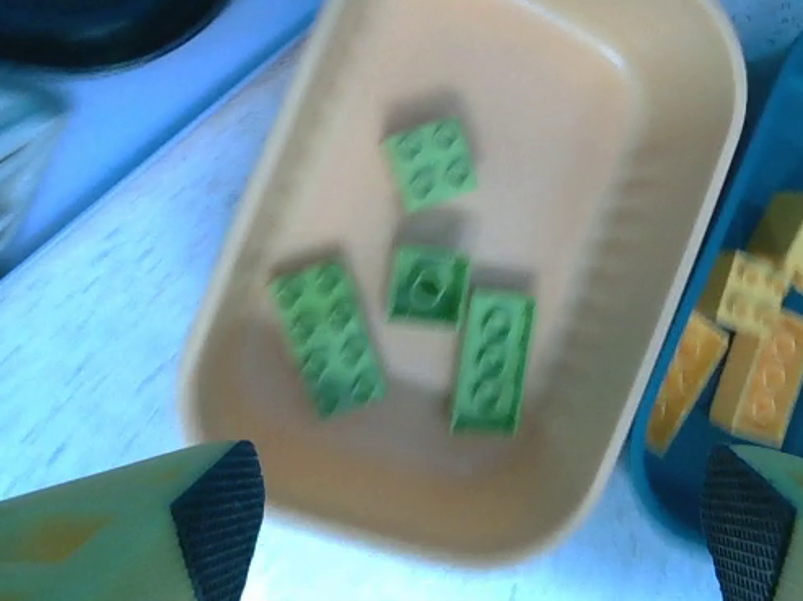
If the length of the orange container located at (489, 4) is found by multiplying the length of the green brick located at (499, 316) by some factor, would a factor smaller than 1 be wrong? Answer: Yes
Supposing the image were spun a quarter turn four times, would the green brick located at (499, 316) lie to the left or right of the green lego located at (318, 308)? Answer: Right
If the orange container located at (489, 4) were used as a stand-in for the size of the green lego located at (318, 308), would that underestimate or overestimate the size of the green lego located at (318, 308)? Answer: Overestimate
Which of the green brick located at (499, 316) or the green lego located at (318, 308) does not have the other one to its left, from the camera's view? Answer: The green lego
